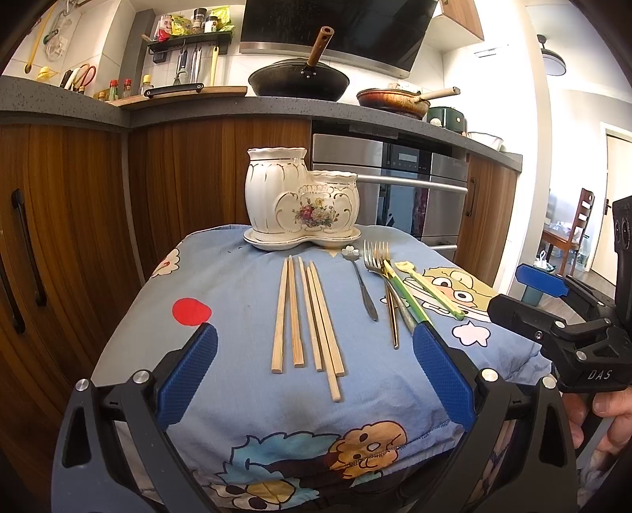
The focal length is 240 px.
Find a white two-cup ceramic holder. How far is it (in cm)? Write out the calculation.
Pixel: (302, 199)
Edge pixels: (245, 199), (359, 198)
Size in the image = sqrt((359 - 245)**2 + (199 - 198)**2) = 114 px
Actual size ~ 16.9 cm
Depth = focal length * actual size / size in the image = 240 * 16.9 / 114 = 35.6 cm
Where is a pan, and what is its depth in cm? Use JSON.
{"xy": [393, 103], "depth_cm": 76.7}
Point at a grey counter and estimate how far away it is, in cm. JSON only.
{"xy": [198, 107], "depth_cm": 42.2}
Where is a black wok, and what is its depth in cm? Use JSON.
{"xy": [298, 81], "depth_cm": 61.0}
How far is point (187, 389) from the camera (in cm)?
7.5
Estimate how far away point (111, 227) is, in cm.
39.2
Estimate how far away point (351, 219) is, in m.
0.362
